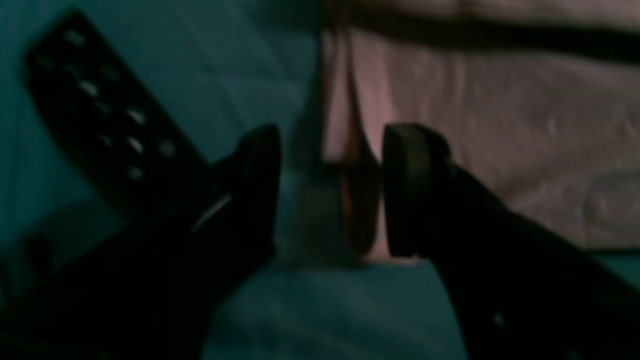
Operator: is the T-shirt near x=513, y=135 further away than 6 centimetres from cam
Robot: Yes.
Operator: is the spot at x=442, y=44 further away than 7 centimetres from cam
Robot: Yes.
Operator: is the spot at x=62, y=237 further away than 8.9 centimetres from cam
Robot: Yes.
